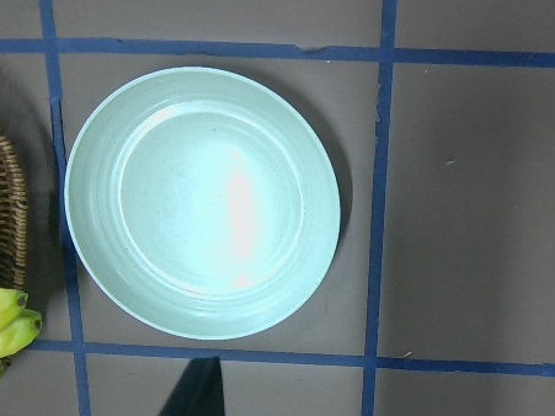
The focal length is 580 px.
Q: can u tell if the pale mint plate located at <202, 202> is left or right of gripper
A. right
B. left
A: B
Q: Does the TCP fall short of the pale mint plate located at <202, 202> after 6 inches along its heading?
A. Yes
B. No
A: A
